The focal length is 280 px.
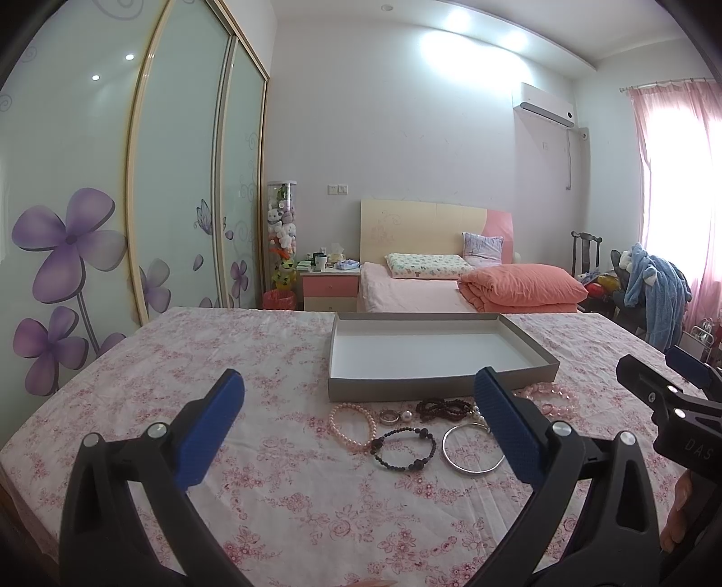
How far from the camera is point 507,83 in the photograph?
1.975 m

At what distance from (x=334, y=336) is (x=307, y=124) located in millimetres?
2310

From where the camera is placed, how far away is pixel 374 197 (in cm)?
231.0

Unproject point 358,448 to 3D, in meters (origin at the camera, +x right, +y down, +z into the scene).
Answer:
(-0.002, 0.149, 0.239)

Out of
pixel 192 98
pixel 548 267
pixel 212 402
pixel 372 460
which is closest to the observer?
pixel 212 402

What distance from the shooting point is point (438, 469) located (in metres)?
0.211

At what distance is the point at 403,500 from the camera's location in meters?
0.180

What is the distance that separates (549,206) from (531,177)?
39.5 cm

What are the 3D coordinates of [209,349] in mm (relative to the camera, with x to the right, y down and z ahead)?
(-248, 90, 403)

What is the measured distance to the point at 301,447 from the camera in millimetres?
236

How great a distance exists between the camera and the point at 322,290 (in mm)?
2150

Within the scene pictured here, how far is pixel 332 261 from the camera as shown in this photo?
89.45 inches

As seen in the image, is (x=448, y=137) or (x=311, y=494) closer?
(x=311, y=494)

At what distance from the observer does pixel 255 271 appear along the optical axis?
7.268ft

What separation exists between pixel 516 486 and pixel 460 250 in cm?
241.1

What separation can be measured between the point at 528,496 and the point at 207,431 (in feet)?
0.840

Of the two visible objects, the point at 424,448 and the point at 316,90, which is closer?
the point at 424,448

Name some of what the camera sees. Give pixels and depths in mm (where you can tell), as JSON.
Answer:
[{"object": "nightstand", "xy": [330, 289], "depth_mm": 2148}, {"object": "table", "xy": [136, 384], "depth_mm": 281}, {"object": "black bead bracelet", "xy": [403, 449]}, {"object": "small ring", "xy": [388, 416]}, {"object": "thin silver bangle", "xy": [472, 449]}, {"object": "grey shallow box", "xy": [442, 391], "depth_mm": 308}]
